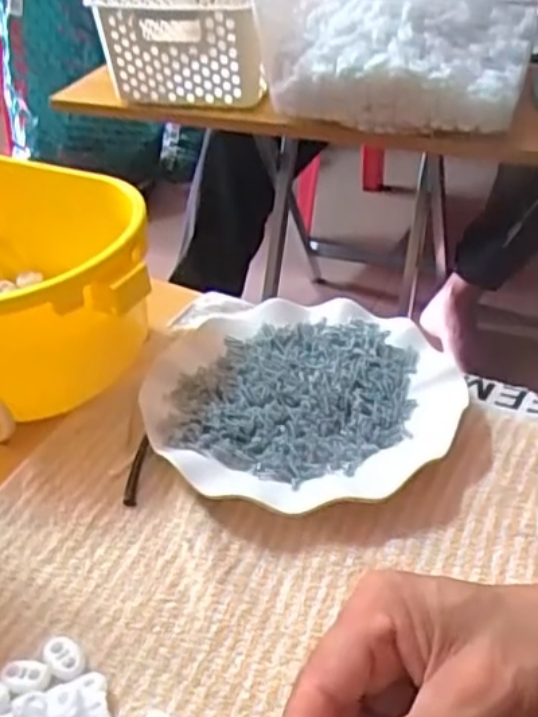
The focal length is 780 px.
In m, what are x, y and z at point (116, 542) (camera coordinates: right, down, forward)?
(-0.080, 0.097, 0.406)

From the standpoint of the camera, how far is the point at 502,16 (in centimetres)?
83.0

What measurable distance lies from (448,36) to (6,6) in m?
1.07

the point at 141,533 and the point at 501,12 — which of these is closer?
the point at 141,533

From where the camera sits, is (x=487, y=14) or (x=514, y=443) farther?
(x=487, y=14)

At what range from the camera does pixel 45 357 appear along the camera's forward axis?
17.76 inches

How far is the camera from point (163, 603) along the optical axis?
0.38 meters

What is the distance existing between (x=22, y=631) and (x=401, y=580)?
7.62 inches

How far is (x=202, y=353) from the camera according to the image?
0.50 m

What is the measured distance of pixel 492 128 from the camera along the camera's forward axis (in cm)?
78.0

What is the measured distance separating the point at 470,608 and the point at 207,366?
259mm

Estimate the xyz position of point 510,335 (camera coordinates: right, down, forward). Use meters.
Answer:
(0.446, -0.042, 1.422)

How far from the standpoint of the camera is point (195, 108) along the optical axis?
0.92m

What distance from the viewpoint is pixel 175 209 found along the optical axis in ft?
6.77

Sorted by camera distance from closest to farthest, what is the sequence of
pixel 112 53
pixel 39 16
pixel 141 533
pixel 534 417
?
pixel 141 533, pixel 534 417, pixel 112 53, pixel 39 16

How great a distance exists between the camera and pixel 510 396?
0.48m

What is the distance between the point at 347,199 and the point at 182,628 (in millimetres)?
1537

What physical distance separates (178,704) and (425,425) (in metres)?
0.20

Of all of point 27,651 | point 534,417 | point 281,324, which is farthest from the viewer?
point 281,324

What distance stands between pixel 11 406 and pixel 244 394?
0.14 m

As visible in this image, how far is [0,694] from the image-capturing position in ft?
1.09

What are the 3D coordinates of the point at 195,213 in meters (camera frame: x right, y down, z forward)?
(-0.110, -0.218, 1.190)

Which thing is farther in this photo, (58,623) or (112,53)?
(112,53)
